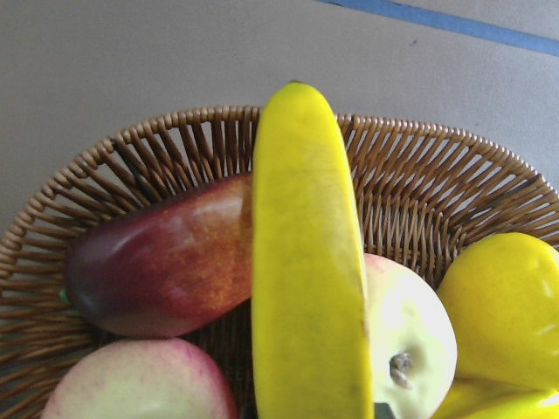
Question: Figure out whether the surface at (438,264) or the surface at (175,253) is nearer the camera.
Answer: the surface at (175,253)

Question: From the camera, how far is the surface at (282,90)?
Answer: 14.5 cm

Question: Report the depth value at the surface at (42,152).
Answer: 20.7 cm

